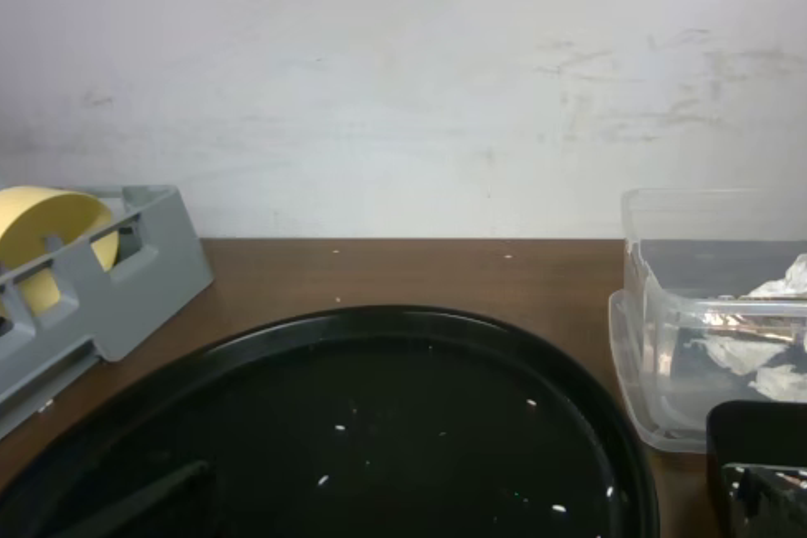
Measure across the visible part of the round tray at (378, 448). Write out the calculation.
Real span ≈ 36.1 cm
Edge pixels: (47, 449), (639, 449)
Span in pixels = 639 − 47 = 592 px
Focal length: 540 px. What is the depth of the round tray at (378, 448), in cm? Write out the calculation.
Distance = focal length × real span ÷ span in pixels = 540 × 36.1 ÷ 592 = 32.9 cm
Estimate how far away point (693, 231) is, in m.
0.459
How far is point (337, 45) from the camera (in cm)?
55.1
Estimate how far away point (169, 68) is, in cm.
58.7
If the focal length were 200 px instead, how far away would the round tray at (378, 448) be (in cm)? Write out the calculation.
Distance = focal length × real span ÷ span in pixels = 200 × 36.1 ÷ 592 = 12.2 cm
